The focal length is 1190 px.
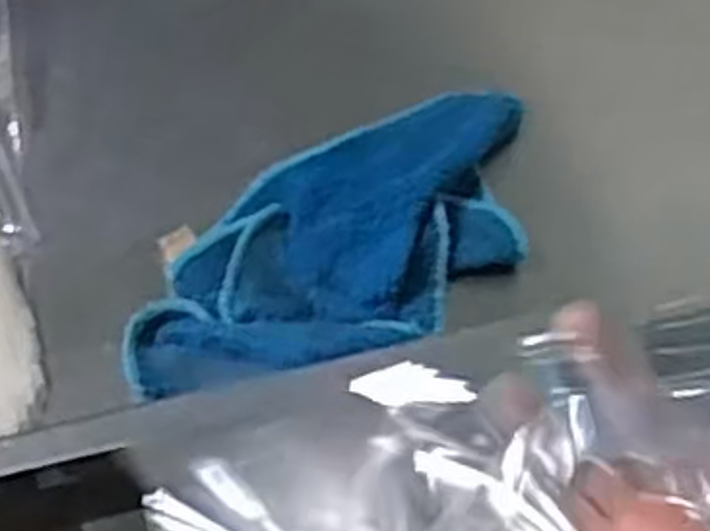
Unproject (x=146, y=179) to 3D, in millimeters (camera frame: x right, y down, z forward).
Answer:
(-125, -52, 703)

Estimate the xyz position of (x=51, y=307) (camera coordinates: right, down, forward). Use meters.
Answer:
(-0.163, 0.022, 0.629)

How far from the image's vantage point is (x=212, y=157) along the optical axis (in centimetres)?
72.3

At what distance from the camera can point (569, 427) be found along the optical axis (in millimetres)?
313

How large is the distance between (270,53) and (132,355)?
0.262 metres

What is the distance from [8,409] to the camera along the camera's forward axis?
0.578 m

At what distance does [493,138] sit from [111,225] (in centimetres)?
22.4

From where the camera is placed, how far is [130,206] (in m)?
0.688

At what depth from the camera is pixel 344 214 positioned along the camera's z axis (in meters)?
0.646

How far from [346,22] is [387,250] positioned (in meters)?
0.249

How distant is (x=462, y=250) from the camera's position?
0.649 meters

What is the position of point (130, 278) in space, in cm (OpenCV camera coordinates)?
(-12.5, 0.7, 65.8)

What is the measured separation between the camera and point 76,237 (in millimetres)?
664

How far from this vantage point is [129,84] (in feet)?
2.413

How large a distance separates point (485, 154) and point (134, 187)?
0.205m

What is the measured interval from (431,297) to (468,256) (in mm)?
30

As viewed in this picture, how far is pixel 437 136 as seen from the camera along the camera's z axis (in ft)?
2.234
